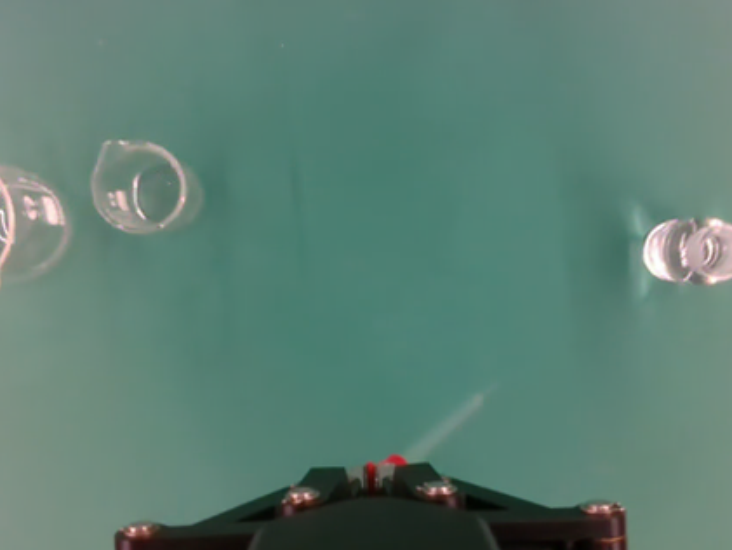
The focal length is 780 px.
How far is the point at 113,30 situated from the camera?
0.574 metres

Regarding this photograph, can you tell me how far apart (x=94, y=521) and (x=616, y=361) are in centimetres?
40.7

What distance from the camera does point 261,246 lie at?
1.908ft

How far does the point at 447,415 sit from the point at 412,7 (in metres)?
0.302

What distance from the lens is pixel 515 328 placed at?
0.586 m

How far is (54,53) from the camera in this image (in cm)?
57.5

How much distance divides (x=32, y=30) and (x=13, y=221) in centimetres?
13.9

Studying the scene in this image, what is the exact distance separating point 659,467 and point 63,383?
1.475 ft

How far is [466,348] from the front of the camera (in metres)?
0.586

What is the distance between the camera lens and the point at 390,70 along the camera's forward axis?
577 mm

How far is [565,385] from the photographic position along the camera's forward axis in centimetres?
58.8

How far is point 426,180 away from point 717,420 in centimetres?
28.4

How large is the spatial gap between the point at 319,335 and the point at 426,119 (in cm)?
17.9

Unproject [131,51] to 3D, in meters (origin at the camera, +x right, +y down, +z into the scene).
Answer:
(-0.170, -0.162, 0.575)

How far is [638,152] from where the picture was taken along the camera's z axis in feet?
1.905

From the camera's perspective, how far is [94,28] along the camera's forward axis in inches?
22.61

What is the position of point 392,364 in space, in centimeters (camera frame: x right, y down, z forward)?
(2.0, 6.7, 58.6)

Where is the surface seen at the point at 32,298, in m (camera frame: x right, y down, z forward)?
(-0.245, 0.017, 0.582)
